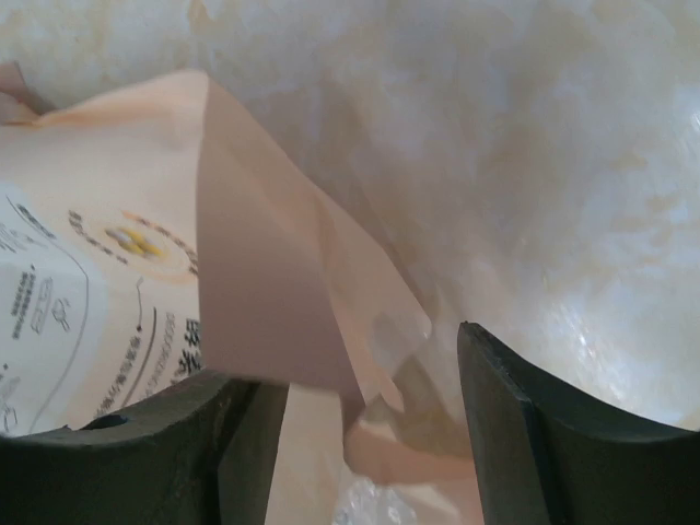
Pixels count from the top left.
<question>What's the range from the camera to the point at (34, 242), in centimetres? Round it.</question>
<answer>20 centimetres</answer>
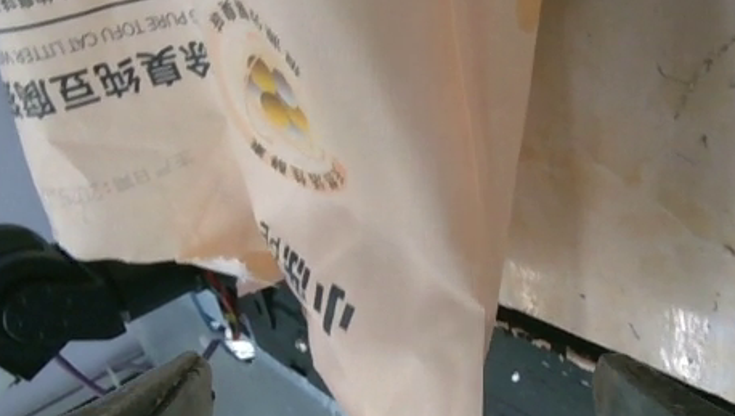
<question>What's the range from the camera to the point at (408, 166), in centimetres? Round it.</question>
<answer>13 centimetres</answer>
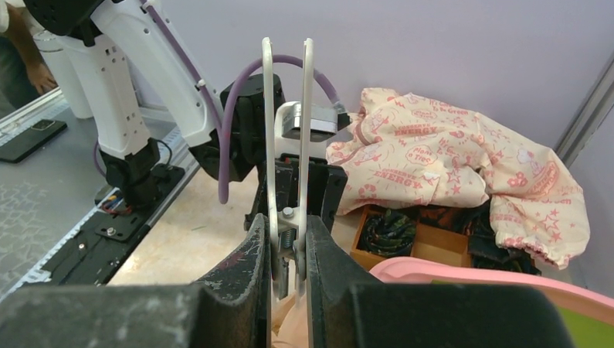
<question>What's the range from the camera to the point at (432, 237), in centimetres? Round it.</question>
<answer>55 centimetres</answer>
